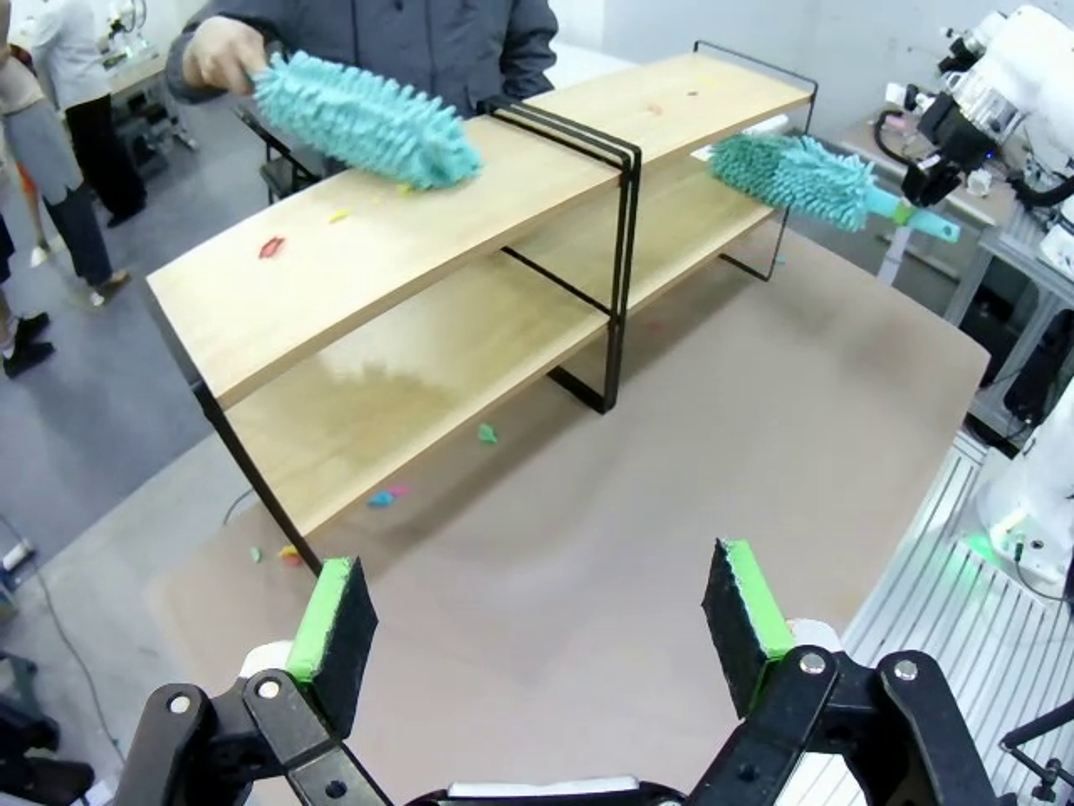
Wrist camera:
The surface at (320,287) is 33.9 centimeters above the table.
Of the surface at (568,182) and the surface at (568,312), the surface at (568,312) is lower.
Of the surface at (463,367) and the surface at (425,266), the surface at (463,367) is lower.
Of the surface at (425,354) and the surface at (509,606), the surface at (509,606) is lower.
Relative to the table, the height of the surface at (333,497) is 16.2 centimeters.
